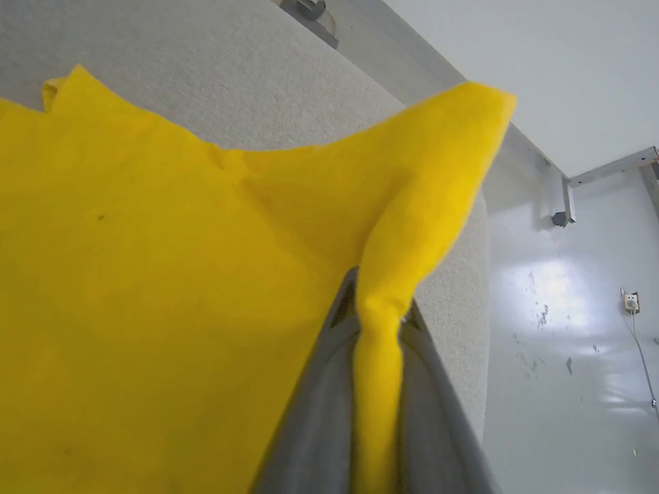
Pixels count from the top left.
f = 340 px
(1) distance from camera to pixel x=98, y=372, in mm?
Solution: 133 millimetres
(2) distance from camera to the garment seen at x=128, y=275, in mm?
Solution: 148 millimetres
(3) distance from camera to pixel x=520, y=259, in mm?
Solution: 1116 millimetres
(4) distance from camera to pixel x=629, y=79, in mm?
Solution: 854 millimetres
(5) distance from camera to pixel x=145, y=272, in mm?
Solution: 151 millimetres
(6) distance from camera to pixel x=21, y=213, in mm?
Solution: 139 millimetres
